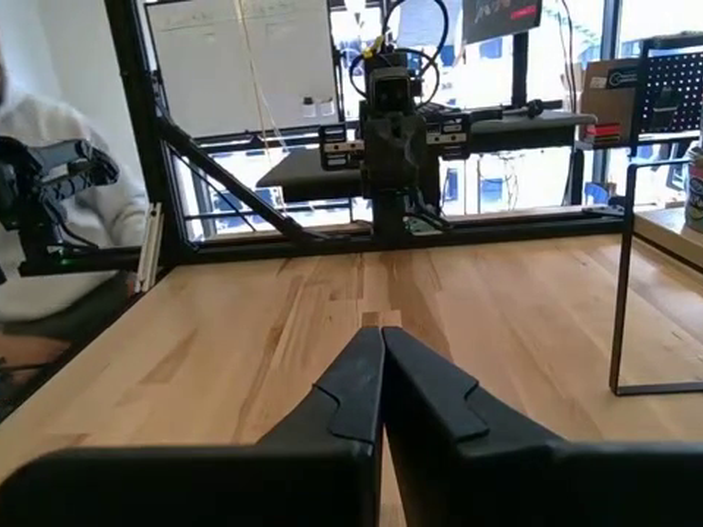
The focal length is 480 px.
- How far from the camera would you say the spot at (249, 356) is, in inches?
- 19in
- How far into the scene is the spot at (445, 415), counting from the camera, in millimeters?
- 66mm
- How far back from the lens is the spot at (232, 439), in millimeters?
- 365mm
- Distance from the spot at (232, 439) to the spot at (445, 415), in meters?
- 0.34m
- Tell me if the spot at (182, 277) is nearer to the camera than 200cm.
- yep
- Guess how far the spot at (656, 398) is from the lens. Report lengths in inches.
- 14in
